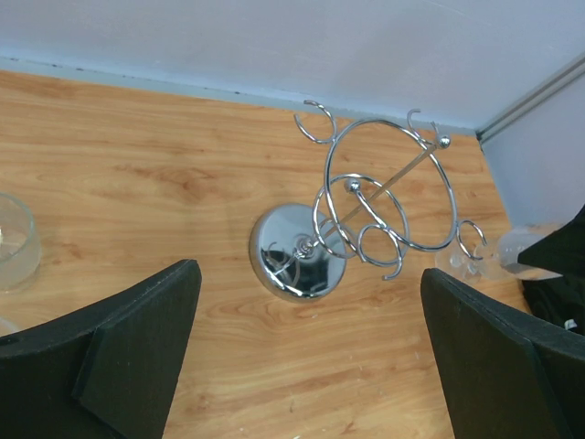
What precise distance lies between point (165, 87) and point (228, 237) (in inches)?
9.85

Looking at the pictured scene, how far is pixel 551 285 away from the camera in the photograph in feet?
2.343

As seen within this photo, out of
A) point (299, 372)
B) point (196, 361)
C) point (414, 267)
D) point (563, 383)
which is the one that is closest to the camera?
point (563, 383)

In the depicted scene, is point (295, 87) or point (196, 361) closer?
point (196, 361)

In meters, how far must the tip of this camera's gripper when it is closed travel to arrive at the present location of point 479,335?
0.068

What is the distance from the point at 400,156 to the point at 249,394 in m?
0.510

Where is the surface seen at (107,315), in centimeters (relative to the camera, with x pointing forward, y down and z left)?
(9.3, 2.2, 4.3)

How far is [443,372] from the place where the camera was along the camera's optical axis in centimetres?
12.0

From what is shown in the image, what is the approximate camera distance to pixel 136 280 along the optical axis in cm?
46.7

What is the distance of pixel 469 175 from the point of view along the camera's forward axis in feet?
2.729

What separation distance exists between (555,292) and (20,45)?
0.924 meters

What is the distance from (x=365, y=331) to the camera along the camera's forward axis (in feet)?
1.867

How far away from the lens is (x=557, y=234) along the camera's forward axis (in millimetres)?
408

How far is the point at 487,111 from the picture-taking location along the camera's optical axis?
875 millimetres

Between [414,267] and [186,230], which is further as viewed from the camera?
[414,267]

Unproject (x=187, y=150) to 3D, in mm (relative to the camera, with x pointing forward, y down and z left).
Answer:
(566, -97, 147)

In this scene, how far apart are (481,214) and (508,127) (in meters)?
0.257

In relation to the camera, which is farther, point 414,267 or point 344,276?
point 414,267

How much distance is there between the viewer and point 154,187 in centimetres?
52.2

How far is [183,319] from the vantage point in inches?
5.28

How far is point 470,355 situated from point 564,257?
0.388 meters

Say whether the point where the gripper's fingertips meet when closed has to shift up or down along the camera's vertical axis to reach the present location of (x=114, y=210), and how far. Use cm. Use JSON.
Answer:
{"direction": "up", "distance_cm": 3.0}

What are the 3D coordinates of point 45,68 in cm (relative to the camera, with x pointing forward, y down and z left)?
(52.8, -19.8, 32.3)

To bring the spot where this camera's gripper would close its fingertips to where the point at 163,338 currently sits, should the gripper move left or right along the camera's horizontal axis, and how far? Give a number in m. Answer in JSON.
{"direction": "left", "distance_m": 0.044}

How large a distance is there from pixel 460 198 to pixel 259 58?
0.476m

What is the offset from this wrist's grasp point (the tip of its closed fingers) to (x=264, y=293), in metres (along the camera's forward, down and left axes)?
(0.379, 0.078, 0.043)

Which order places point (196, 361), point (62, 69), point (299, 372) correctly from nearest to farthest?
point (196, 361) < point (299, 372) < point (62, 69)
